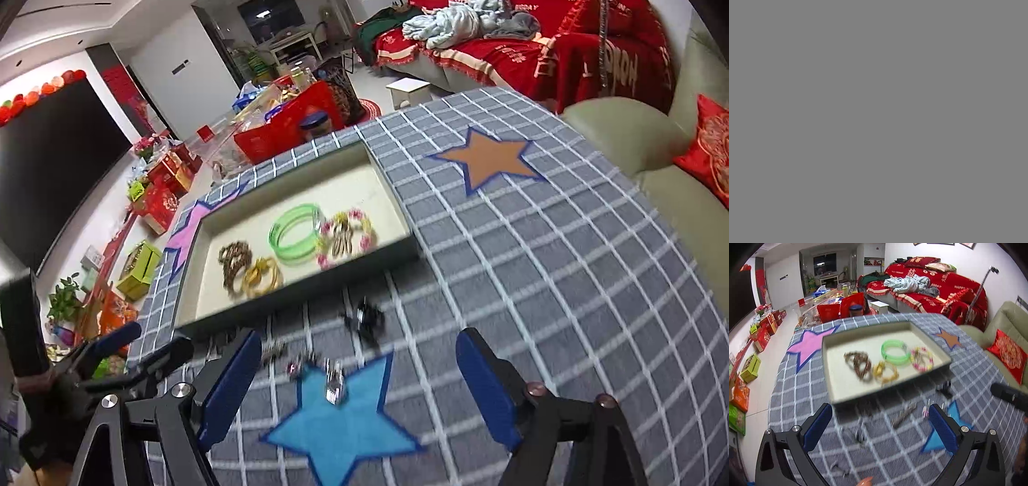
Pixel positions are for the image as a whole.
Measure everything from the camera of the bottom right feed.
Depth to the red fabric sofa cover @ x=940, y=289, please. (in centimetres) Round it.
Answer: 119 centimetres
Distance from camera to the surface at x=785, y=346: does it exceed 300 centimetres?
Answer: no
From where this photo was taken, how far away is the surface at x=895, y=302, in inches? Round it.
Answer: 58 inches
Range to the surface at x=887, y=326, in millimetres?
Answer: 348 millimetres
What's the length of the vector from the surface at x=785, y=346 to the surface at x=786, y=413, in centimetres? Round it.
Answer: 162 centimetres
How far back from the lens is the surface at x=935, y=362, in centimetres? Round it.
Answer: 28 centimetres
